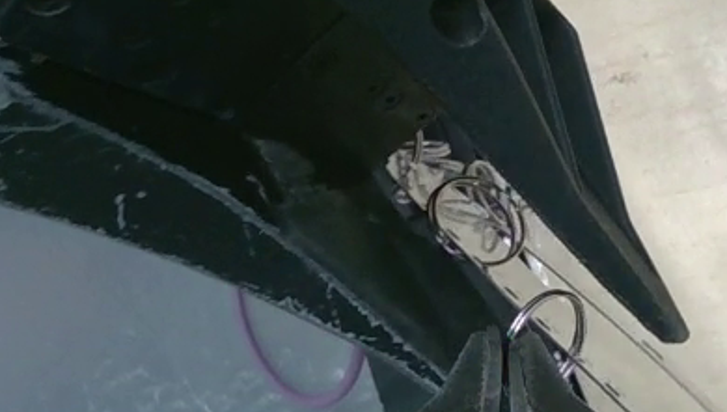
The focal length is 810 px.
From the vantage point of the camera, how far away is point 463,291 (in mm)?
181

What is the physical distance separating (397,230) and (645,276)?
0.055 metres

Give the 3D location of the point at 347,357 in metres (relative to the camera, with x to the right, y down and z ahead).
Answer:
(-0.007, 0.089, 0.489)

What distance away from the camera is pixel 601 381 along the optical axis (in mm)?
405

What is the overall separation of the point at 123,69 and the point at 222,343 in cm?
42.3

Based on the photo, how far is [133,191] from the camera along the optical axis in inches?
5.57

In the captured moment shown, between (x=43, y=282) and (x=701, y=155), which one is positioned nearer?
(x=701, y=155)

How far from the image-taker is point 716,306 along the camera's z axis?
0.376 m

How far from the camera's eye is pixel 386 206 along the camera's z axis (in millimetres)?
184

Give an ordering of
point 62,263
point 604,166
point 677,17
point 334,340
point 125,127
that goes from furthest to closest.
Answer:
1. point 62,263
2. point 334,340
3. point 677,17
4. point 604,166
5. point 125,127

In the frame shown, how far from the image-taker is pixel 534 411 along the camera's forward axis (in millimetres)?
94

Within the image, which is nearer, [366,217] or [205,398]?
[366,217]

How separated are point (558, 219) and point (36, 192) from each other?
0.085 m

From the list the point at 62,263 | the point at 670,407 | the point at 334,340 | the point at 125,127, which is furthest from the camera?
the point at 62,263

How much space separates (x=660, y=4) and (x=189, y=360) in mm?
372

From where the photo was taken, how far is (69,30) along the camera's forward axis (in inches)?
5.23

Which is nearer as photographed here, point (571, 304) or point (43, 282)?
point (571, 304)

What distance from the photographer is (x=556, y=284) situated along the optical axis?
42.6 centimetres

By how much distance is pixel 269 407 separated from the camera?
0.516 meters

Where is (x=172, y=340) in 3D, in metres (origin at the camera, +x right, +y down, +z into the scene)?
(-0.123, 0.089, 0.573)

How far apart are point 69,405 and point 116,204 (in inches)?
20.53

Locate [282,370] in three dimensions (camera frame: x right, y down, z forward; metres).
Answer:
(-0.047, 0.100, 0.516)

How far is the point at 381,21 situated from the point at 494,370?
55 mm
